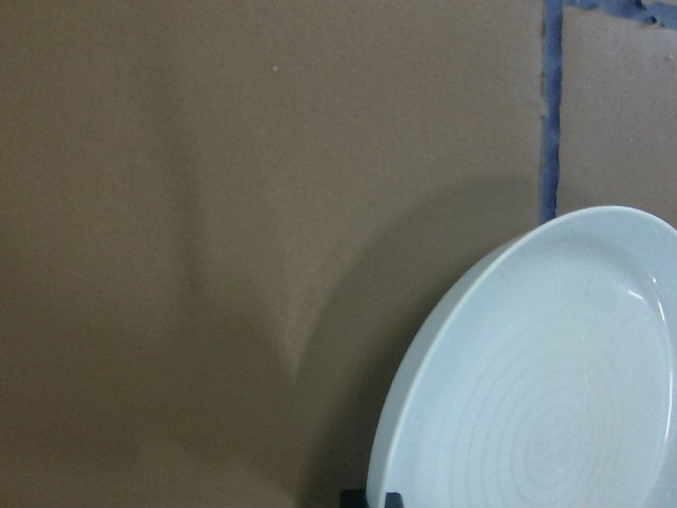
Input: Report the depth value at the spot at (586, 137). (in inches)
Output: Approximately 7.7 inches.
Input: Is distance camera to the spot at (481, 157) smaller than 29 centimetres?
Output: Yes
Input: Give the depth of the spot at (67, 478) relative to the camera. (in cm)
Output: It's about 12.8 centimetres away.
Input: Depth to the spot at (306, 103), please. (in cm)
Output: Its depth is about 14.7 centimetres.
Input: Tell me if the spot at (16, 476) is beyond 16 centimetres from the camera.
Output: No
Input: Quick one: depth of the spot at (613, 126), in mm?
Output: The camera is 202 millimetres from the spot at (613, 126).
